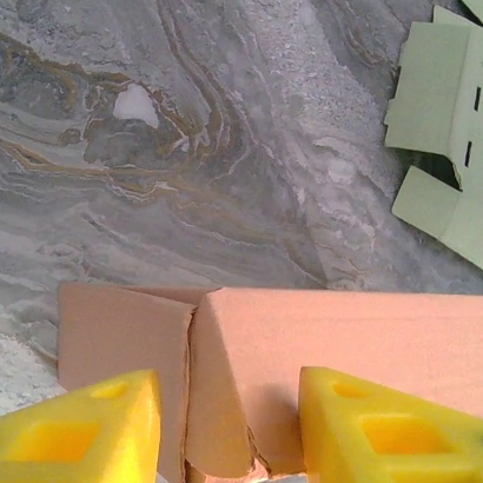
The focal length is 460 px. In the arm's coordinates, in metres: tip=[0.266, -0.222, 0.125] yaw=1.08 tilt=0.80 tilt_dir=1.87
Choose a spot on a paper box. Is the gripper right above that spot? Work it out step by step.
Paper box: pixel (229, 349)
Where the gripper would land: (226, 393)
Error right in the picture ≈ 0.001 m
Error up in the picture ≈ 0.009 m
Picture right, in the arm's axes = (cos(yaw), sin(yaw)) = (cos(1.08), sin(1.08)) = (0.471, 0.882)
Picture up, in the arm's axes = (-sin(yaw), cos(yaw)) = (-0.882, 0.471)
Move = error right × picture right + error up × picture up = 0.001 × (0.471, 0.882) + 0.009 × (-0.882, 0.471) = (-0.007, 0.005) m
Goal = tip + move = (0.266, -0.222) + (-0.007, 0.005) = (0.259, -0.217) m
Length of the move = √((-0.007)² + 0.005²) = 0.009 m
Lined up (within 0.02 m)? 0.009 < 0.02, so yes
